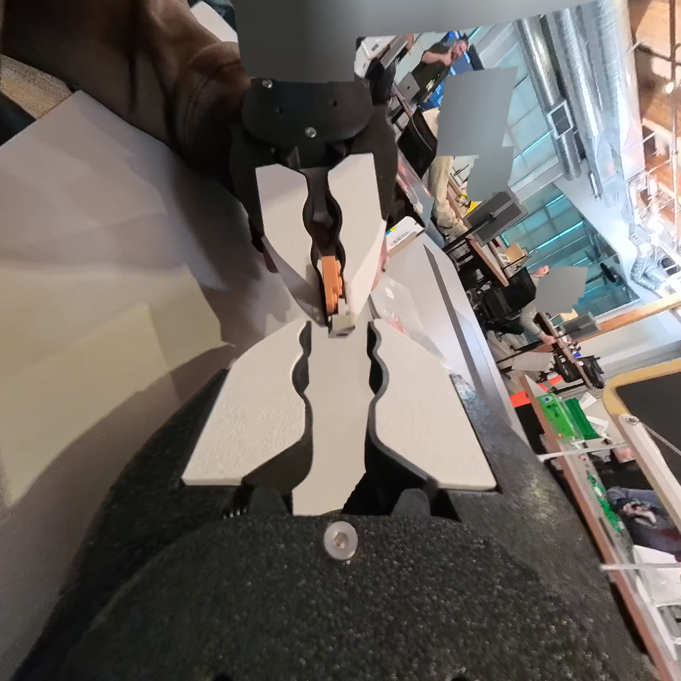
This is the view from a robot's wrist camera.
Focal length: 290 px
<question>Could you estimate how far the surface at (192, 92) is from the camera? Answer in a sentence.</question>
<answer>The surface at (192, 92) has a depth from the camera of 0.209 meters.</answer>
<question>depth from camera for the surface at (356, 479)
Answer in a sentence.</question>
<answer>The distance between the camera and the surface at (356, 479) comes out to 0.215 meters.</answer>
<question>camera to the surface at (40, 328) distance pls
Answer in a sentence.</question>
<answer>From where the picture was taken, the surface at (40, 328) is about 0.126 meters away.</answer>
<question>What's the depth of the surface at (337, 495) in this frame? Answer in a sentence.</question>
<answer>The distance between the camera and the surface at (337, 495) comes out to 0.196 meters.</answer>
